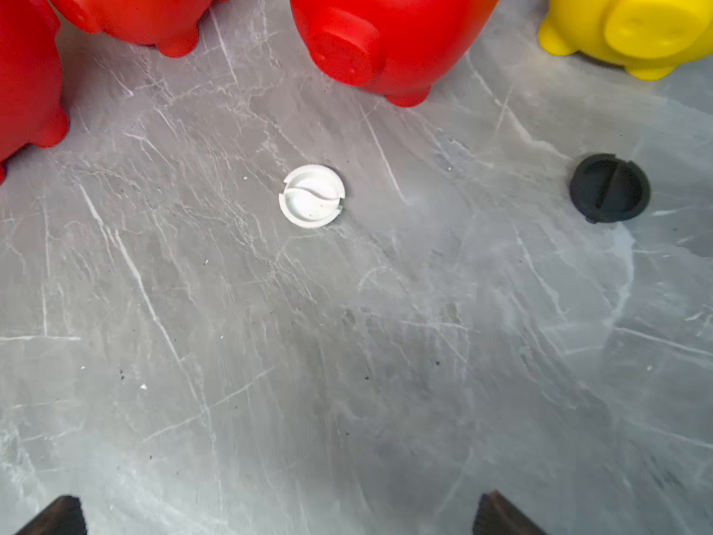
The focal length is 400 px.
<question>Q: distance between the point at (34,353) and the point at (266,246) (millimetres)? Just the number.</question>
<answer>139</answer>
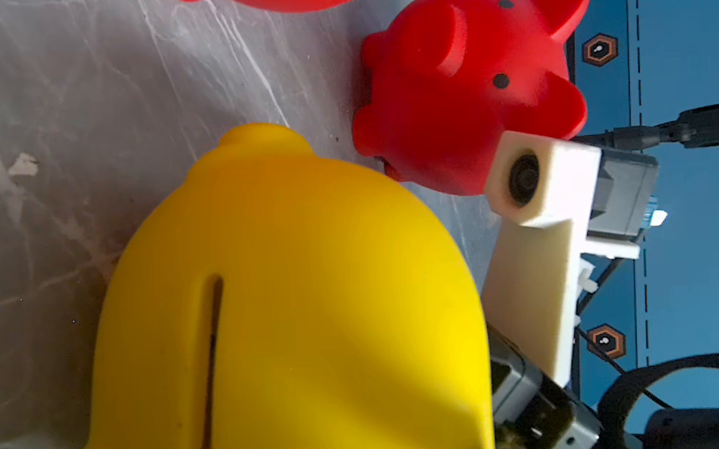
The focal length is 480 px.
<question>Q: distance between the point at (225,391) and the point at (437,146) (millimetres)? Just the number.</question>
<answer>194</answer>
